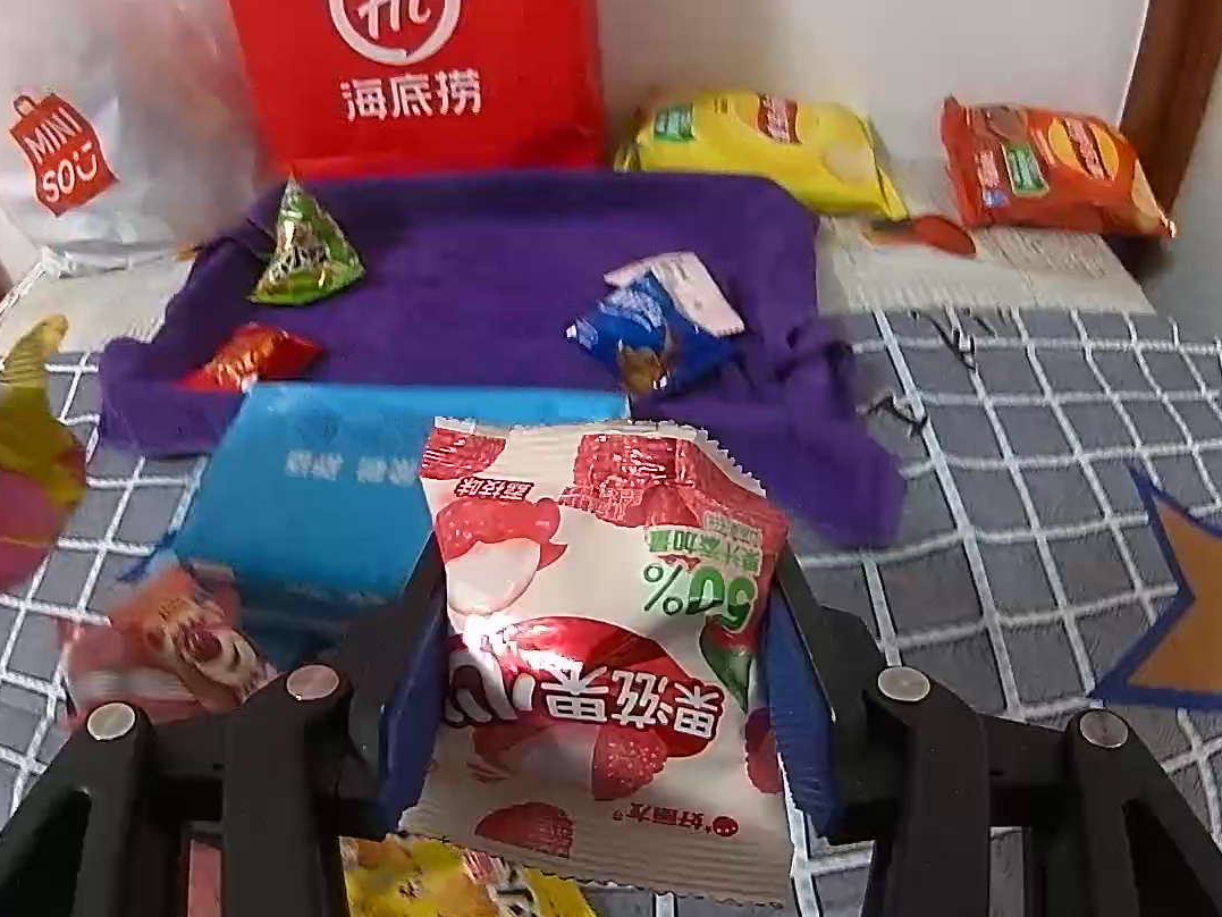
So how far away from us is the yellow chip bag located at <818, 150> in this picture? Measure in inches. 17.0in
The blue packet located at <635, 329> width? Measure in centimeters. 5.8cm
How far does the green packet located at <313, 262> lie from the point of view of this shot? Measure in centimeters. 38.0cm
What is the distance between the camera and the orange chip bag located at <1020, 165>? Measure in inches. 16.6in
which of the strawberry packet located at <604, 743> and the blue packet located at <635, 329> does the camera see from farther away the blue packet
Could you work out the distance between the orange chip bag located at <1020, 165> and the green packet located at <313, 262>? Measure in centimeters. 47.4cm
